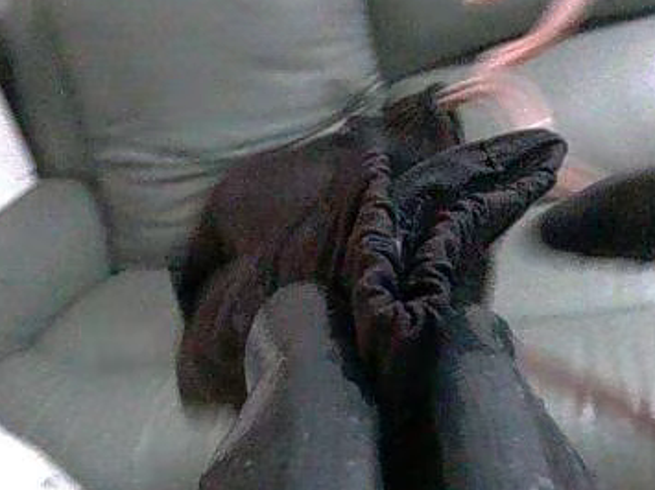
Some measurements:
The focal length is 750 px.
From the viewpoint of this shot, is the surface at [30, 356] under 160 centimetres away?
Answer:
Yes
I'm wondering how far the surface at [388, 395] is from the surface at [345, 367]. Answer in a sentence.
Answer:
Taking depth into account, the surface at [345, 367] and the surface at [388, 395] are 0.5 centimetres apart.
Let me know the depth of the surface at [369, 350]. Answer in a sentence.
Answer:
The distance from the camera to the surface at [369, 350] is 7.2 centimetres.
Tell me the distance from the camera to the surface at [403, 411]. Answer in a sentence.
Answer:
The distance between the lens and the surface at [403, 411] is 7.1 centimetres.
Estimate the camera's range to the surface at [345, 367]. Tell me briefly.
Answer:
The depth at the surface at [345, 367] is 7.1 centimetres.
Camera distance of the surface at [6, 172]? Tell me briefly.
Answer:
The depth at the surface at [6, 172] is 114.4 centimetres.
